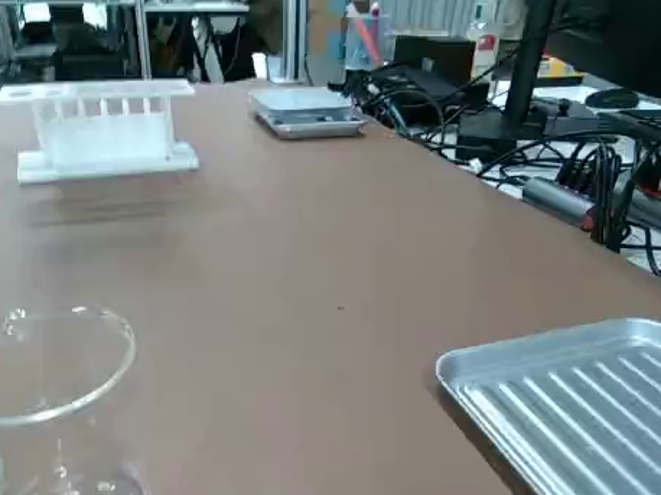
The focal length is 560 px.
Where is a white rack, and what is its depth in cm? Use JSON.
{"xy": [108, 127], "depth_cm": 67.3}
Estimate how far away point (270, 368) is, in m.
0.37
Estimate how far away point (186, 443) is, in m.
0.31
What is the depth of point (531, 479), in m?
0.29
